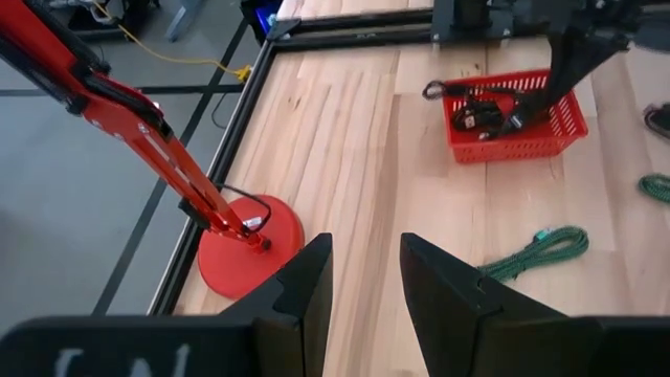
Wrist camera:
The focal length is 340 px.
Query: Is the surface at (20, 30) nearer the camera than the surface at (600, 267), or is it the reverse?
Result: The surface at (20, 30).
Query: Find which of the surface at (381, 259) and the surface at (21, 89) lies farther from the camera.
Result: The surface at (21, 89).
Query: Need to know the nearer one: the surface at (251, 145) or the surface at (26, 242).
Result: The surface at (251, 145).
